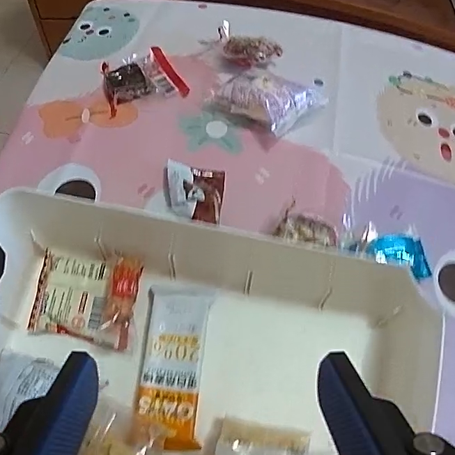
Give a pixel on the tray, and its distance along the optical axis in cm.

[406, 327], 27.8 cm

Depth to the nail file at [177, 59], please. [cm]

can't see any nail file

